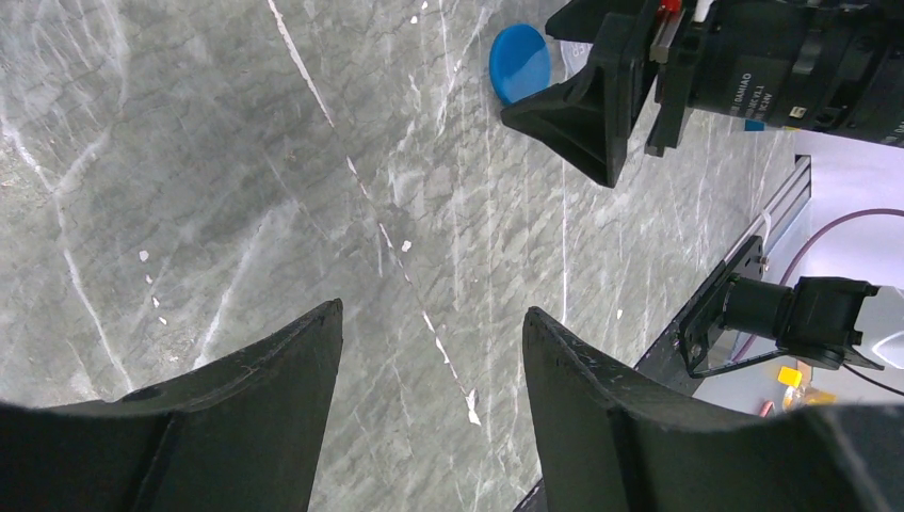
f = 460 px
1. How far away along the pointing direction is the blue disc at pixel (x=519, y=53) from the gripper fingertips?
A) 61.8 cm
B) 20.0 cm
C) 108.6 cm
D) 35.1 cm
B
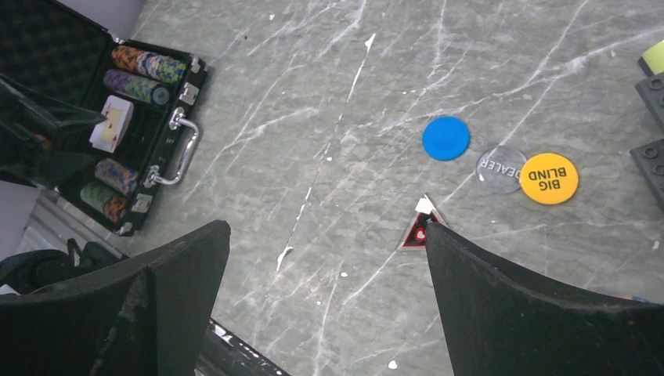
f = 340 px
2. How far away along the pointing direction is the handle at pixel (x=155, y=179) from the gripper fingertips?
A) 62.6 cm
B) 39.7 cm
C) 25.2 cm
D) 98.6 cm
C
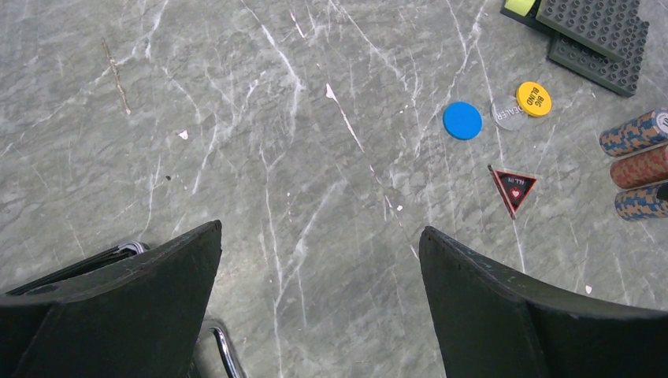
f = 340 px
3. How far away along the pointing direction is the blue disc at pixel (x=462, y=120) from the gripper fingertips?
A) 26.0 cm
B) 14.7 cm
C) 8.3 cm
A
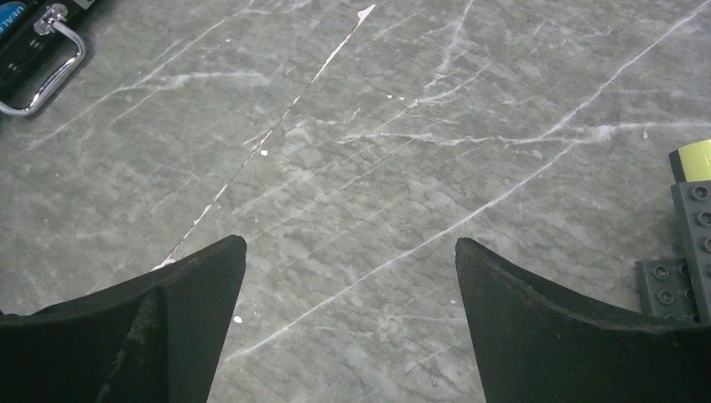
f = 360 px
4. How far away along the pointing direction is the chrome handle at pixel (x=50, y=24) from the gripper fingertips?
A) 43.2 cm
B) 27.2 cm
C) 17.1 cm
B
